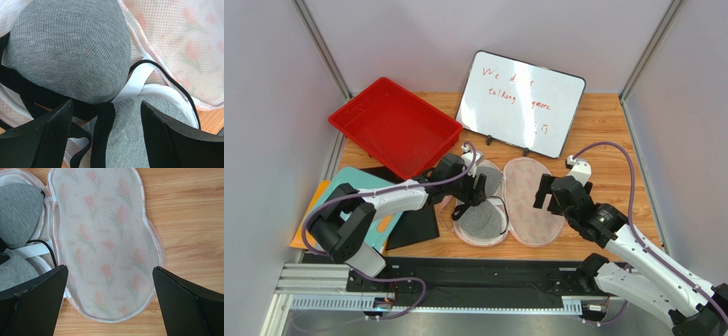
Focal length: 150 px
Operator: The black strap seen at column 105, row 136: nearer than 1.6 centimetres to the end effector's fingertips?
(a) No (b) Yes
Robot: (a)
